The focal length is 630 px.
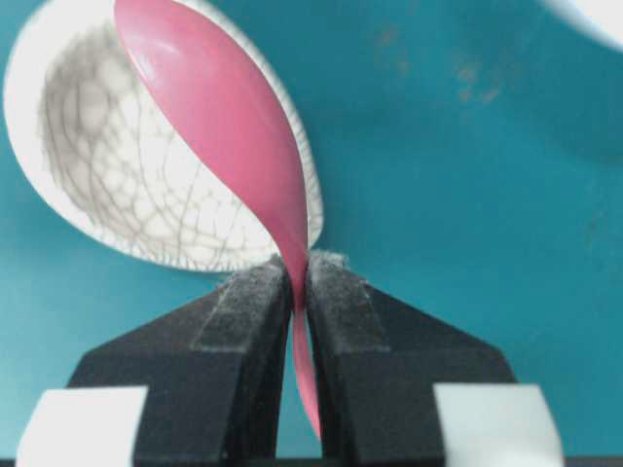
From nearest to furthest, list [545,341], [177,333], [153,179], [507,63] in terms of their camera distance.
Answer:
[177,333] → [153,179] → [507,63] → [545,341]

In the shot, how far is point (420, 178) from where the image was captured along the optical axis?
21.8 centimetres

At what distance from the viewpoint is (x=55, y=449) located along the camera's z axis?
0.069 metres

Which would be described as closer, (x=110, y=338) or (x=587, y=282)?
(x=110, y=338)

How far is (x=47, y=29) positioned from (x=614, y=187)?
0.688ft

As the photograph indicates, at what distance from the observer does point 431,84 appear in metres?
0.212

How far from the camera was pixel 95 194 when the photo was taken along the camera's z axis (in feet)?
0.532

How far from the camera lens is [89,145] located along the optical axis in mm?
162

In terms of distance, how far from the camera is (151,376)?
0.080 metres

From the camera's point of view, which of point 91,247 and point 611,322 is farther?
point 611,322

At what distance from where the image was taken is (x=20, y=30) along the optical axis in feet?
0.546

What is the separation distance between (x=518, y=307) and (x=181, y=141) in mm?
145

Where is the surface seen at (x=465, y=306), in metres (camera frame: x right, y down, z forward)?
(0.059, 0.024, 0.236)

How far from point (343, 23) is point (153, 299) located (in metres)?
0.104

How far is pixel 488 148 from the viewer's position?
0.739 feet

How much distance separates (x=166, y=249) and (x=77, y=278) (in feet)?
0.114

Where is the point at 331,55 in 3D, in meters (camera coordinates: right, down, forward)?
(0.007, -0.058, 0.198)

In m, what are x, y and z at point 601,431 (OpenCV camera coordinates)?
(0.126, 0.081, 0.271)

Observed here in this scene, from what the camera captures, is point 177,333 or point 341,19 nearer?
point 177,333

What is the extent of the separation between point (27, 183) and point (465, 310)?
0.155 m

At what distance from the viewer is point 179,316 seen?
10.1cm

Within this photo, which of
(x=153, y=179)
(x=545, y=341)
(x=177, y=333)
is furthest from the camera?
(x=545, y=341)

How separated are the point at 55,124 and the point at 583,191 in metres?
0.190
